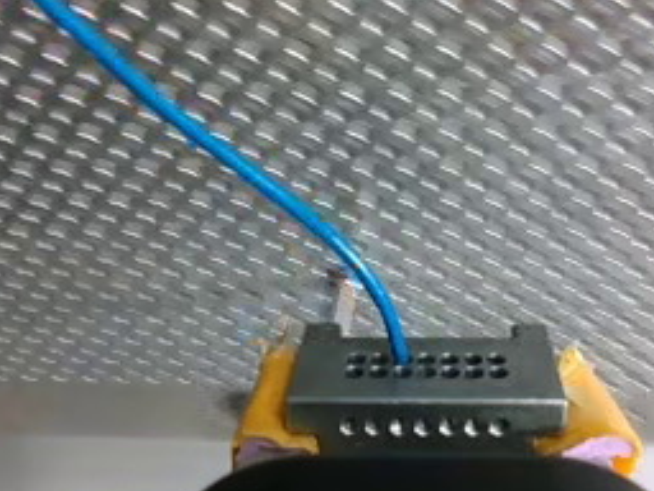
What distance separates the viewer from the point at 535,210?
35.2cm

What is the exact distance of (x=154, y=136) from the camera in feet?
1.162

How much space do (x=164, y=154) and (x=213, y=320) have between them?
0.119 metres

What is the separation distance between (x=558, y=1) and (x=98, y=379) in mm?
367

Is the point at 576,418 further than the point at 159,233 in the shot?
No

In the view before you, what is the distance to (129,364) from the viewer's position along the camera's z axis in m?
0.488

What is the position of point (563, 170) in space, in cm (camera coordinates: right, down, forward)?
(10.4, -3.4, 33.2)

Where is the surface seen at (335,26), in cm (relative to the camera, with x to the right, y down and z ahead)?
(0.4, -8.4, 30.1)

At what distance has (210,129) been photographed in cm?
34.6

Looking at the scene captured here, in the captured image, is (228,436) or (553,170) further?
(228,436)

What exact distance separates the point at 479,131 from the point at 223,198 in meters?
0.126

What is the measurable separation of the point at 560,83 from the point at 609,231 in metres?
0.088

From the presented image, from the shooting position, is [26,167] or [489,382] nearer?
[489,382]

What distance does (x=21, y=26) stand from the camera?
32.4 cm

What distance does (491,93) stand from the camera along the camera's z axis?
1.015 ft

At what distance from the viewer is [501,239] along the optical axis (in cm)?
36.7

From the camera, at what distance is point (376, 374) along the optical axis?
11.9cm

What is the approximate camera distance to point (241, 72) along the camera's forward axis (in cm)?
32.4

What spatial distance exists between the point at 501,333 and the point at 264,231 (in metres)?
0.143

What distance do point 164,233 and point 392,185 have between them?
0.121 m

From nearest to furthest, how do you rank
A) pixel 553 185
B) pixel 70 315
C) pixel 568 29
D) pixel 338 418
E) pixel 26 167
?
pixel 338 418 → pixel 568 29 → pixel 553 185 → pixel 26 167 → pixel 70 315

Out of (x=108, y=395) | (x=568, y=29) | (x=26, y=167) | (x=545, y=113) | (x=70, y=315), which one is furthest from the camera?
(x=108, y=395)

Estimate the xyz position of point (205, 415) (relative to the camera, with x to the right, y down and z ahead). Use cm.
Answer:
(-8.0, 11.3, 52.0)
